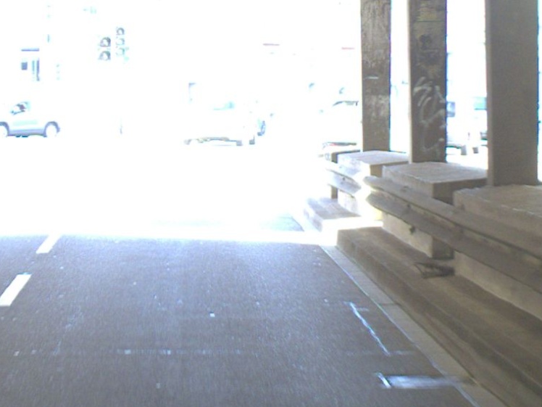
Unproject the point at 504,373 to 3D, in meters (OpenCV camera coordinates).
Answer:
(1.26, 0.92, 13.53)

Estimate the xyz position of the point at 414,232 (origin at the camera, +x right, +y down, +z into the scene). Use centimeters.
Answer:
(138, 28, 2395)

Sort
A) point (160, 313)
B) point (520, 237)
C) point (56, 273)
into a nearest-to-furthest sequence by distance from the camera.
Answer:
point (520, 237) → point (160, 313) → point (56, 273)

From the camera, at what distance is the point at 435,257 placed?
2132 centimetres

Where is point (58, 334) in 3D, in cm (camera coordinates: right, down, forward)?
(-142, 86, 1654)

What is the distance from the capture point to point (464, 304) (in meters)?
16.7

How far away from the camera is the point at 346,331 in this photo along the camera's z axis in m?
16.9

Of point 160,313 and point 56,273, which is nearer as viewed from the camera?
point 160,313

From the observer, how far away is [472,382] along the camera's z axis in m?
14.1

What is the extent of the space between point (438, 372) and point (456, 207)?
5.56 meters

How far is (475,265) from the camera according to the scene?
20383mm

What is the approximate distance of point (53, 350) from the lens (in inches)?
604

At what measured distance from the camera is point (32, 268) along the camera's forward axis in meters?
22.5

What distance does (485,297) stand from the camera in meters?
17.1

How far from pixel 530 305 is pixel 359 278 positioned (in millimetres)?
5741

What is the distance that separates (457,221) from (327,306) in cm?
156

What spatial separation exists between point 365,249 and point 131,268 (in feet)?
9.82

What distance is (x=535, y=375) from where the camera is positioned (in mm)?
12556

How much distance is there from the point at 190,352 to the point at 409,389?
7.08ft

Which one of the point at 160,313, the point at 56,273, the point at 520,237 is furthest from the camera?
the point at 56,273

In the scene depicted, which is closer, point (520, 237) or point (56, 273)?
point (520, 237)

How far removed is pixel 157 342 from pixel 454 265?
478 centimetres
